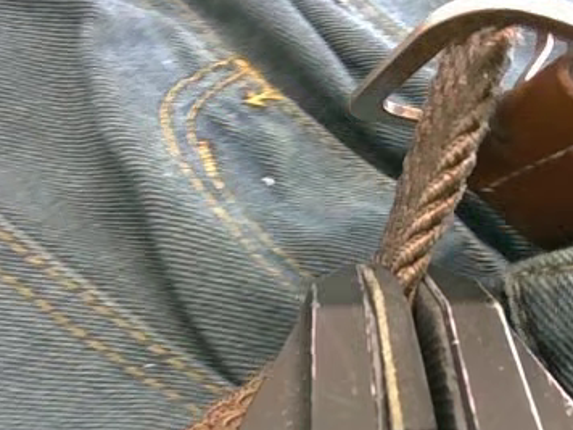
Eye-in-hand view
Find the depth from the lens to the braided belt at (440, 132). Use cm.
9.0cm

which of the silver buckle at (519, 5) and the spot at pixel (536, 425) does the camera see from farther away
The silver buckle at (519, 5)

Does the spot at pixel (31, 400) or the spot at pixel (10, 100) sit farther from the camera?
The spot at pixel (10, 100)

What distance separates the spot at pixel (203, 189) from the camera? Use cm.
13.6cm

